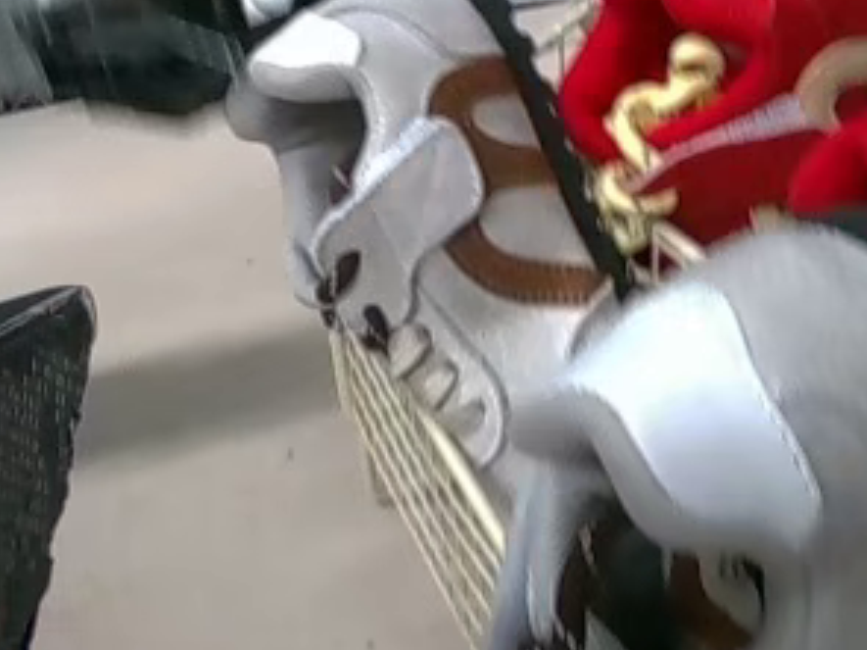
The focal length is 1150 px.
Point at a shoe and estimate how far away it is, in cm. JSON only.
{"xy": [445, 245], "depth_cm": 25.6}
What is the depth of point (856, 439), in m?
0.140
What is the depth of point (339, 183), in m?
0.285
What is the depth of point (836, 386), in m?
0.142
